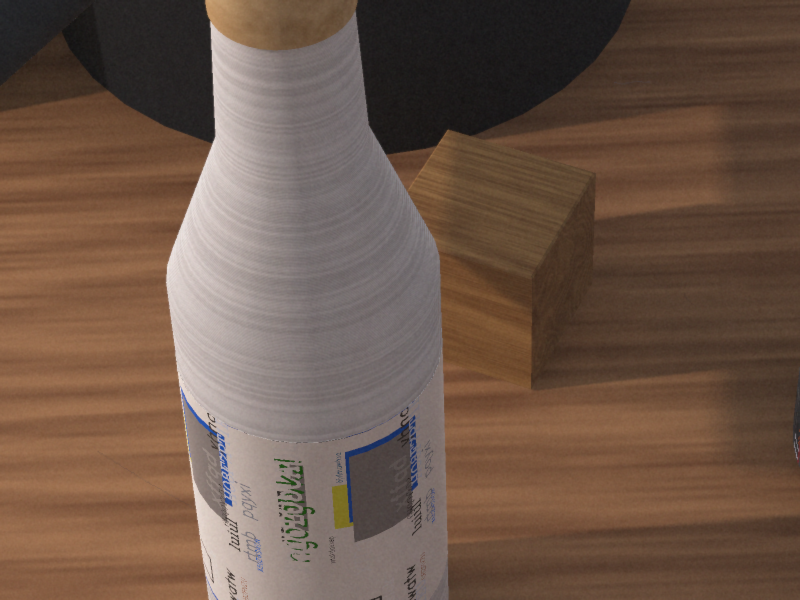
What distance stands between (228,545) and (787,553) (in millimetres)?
164

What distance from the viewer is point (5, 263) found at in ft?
2.525

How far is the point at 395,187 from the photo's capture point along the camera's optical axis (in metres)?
0.551

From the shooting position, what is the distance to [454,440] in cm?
71.7

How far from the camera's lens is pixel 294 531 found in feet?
1.933

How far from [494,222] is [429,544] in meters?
0.125

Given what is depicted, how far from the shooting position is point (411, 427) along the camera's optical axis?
0.579 metres

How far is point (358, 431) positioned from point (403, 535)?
0.044m

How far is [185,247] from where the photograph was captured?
0.557 m

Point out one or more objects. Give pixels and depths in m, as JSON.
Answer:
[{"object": "block", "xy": [506, 252], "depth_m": 0.703}]

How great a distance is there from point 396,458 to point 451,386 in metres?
0.151

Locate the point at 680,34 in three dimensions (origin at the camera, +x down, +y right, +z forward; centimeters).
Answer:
(-8.5, 8.9, 83.2)

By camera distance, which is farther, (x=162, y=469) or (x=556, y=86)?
(x=556, y=86)

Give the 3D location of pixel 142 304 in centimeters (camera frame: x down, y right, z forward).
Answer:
(0.1, -7.5, 75.6)

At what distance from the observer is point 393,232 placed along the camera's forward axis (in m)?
0.549

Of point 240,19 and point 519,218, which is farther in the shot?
point 519,218

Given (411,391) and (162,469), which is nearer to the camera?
(411,391)

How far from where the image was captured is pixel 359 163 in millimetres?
537
